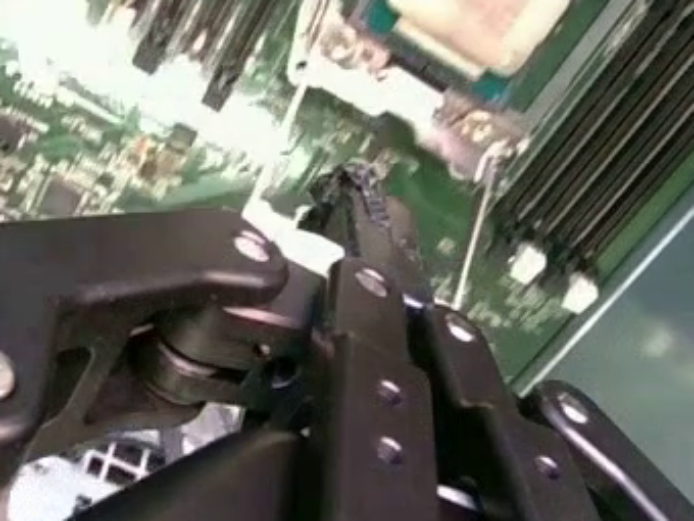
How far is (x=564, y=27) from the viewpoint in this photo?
0.744 ft

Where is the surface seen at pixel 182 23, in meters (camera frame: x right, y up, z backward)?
(-0.045, 0.064, -0.219)

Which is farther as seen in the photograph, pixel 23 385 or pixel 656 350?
pixel 656 350

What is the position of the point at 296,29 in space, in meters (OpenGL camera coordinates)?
(-0.014, 0.064, -0.226)

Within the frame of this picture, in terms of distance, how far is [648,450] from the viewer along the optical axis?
21.9 centimetres

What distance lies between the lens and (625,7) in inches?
8.89

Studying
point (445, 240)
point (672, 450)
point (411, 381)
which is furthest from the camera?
point (445, 240)

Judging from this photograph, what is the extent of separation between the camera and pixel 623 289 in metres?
0.26

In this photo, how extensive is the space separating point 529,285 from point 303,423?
0.594ft

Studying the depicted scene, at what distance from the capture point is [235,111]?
0.24m

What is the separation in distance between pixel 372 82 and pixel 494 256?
63mm

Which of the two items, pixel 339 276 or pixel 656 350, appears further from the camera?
pixel 656 350

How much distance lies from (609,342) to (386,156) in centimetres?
9.0

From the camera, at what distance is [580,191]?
9.90 inches

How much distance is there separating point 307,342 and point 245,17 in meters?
0.13

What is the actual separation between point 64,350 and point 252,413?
38 mm

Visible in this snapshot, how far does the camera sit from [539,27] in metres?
0.22

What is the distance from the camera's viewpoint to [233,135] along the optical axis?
24.2cm

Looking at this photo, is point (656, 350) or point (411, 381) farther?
point (656, 350)

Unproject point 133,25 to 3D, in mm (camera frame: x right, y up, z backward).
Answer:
(-56, 61, -210)

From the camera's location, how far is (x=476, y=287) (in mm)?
269

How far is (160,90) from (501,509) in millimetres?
177

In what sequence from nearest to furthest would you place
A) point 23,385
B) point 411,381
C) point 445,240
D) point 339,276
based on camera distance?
point 23,385 < point 411,381 < point 339,276 < point 445,240
